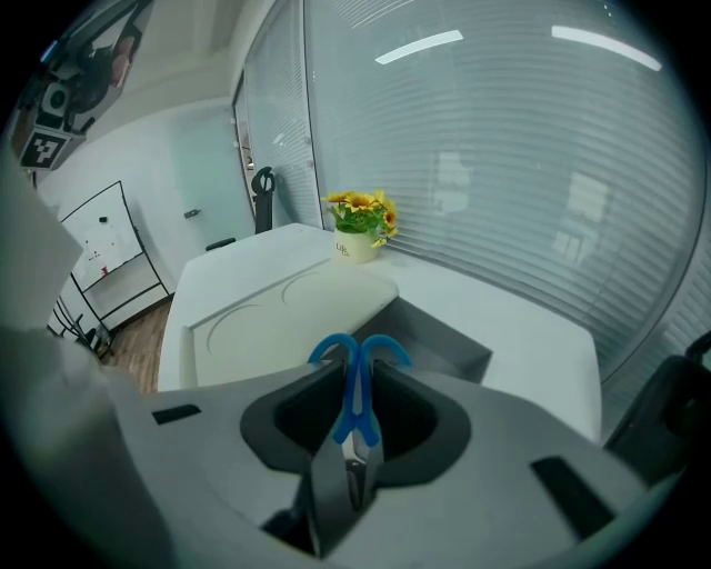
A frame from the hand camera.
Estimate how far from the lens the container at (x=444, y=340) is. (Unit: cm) Approx. 17 centimeters.
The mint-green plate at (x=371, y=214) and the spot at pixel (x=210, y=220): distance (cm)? Not in frame.
